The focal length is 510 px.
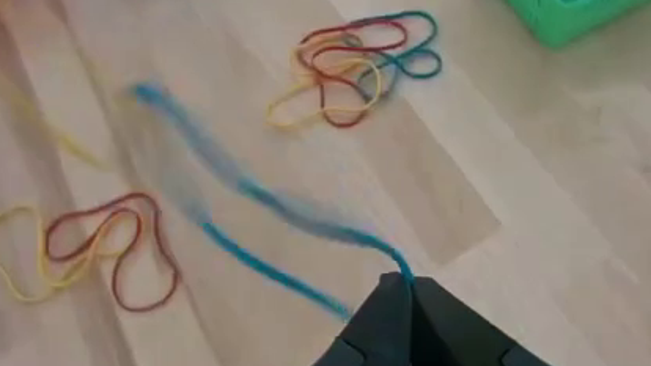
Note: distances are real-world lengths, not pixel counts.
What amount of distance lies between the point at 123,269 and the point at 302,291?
0.121 m

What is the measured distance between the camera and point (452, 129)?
0.343 m

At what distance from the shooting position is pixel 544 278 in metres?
0.290

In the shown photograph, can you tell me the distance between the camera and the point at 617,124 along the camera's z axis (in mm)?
323

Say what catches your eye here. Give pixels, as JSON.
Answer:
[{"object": "blue band", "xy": [272, 204]}]

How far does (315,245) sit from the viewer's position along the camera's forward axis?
325mm

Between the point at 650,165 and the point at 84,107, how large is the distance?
402 millimetres

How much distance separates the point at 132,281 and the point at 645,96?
36.0cm

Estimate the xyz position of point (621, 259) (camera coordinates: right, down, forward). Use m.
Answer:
(0.176, 0.045, 0.287)

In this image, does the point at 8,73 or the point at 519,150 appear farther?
the point at 8,73

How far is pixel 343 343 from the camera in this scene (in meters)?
0.072

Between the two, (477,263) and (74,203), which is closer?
(477,263)

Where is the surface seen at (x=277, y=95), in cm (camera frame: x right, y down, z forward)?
(-3.4, -6.4, 37.9)

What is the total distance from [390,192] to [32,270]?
24.4cm

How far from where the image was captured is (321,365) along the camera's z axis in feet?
0.215

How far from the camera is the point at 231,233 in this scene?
338 millimetres

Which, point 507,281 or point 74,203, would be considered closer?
point 507,281

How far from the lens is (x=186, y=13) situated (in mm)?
428
